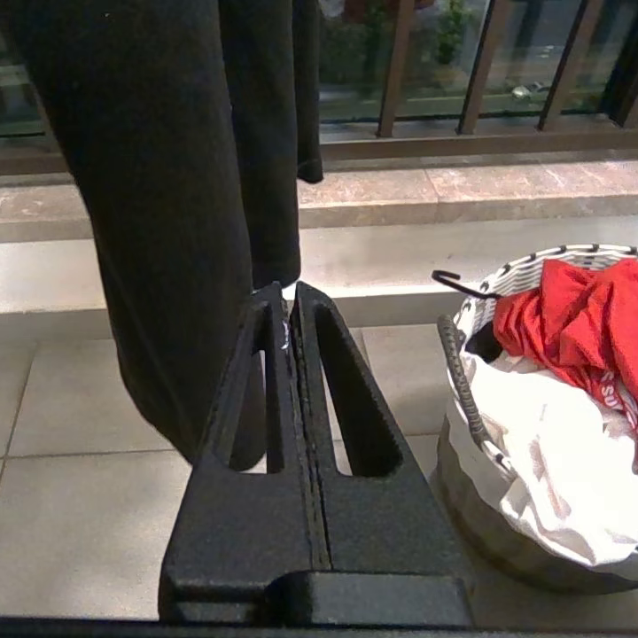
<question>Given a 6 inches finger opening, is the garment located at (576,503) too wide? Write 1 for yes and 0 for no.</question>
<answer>0</answer>
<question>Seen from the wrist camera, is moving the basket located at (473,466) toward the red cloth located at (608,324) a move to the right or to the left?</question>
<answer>right</answer>
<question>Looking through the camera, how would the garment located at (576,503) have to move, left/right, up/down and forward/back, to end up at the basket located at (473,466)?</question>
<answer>1.5 inches to the left; 0.1 inches up; 4.9 inches forward</answer>
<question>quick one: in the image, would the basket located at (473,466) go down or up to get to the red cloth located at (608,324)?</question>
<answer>up</answer>
